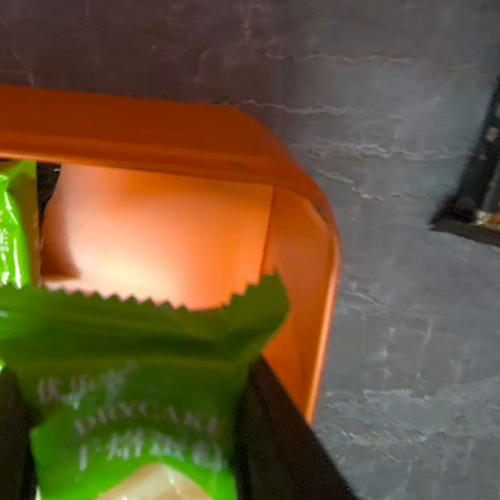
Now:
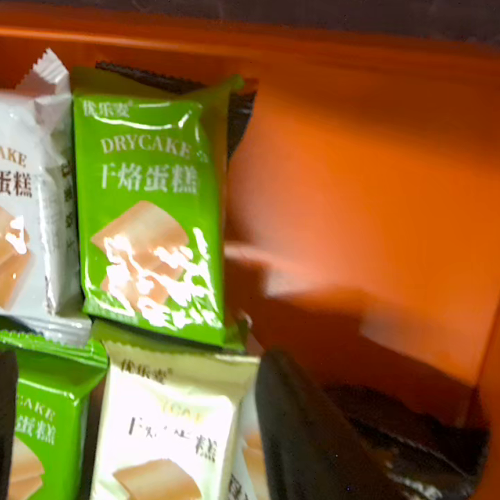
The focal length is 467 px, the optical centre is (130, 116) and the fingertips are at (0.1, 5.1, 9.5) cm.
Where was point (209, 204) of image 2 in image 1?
[22, 259]
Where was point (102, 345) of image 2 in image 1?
out of view
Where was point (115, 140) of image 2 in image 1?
out of view
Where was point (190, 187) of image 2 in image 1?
[4, 246]
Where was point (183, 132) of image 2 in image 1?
out of view
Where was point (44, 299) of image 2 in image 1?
out of view
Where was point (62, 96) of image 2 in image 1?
out of view
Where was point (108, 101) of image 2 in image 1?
out of view
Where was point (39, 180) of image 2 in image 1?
out of view
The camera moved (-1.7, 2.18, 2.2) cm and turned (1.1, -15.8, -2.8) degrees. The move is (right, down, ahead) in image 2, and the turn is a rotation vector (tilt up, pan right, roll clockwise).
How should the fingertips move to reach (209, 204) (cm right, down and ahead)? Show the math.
Same point in image 1: (22, 259)
Lens distortion: small
With the camera's turn undone = (22, 259) rotated by (-1.1, 15.8, 2.8) degrees = (145, 263)
Shift in x = 145 - 209 = -64 px
Pixels from centre = 145 - 130 = 15 px
Depth = (focal length · move right - pixels from centre · move ahead) / shift = (467 · (-1.7) - 15 · 2.2) / (-64) = (-793.9 - 33) / (-64) = -826.9 / (-64) = 12.9 cm
Right of the camera = (x - centre x) · depth / focal length = (209 - 130) · 12.9 / 467 = 2.2 cm
Down from the camera = (y - centre y) · depth / focal length = (204 - 116) · 12.9 / 467 = 2.4 cm
Offset = (right, down, depth) - fingertips = (2.2, 2.4, 12.9) - (0.1, 5.1, 9.5) = (2.1, -2.7, 3.4) cm
If I closed now, would that point be between the fingertips? no
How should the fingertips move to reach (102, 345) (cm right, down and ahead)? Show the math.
Same point in image 1: out of view, so can't triangulate
Depth by eye ≈ 16.0 cm
Right of the camera ≈ -1.0 cm
Down from the camera ≈ 7.3 cm
Offset = (right, down, depth) - fingertips = (-1.0, 7.3, 16.0) - (0.1, 5.1, 9.5) = (-1.1, 2.2, 6.5) cm
If I closed now, would that point be between the fingertips? no
